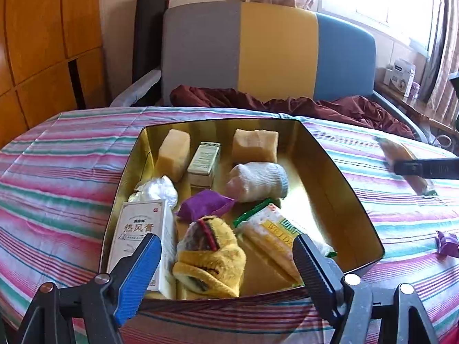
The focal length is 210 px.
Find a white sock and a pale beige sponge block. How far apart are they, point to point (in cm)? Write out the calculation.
White sock: at (254, 180), depth ≈ 24.6 cm
Pale beige sponge block: at (251, 145), depth ≈ 28.5 cm
Offset across the image ≈ 4.8 cm
Depth offset = 28.5 - 24.6 = 3.9 cm
Total distance = sqrt(offset across the image^2 + depth offset^2) = sqrt(4.8^2 + 3.9^2) = 6.2 cm
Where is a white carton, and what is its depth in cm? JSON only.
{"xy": [138, 217], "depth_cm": 18.5}
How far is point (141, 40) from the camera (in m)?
0.860
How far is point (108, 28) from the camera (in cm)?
92.7
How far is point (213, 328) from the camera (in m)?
0.156
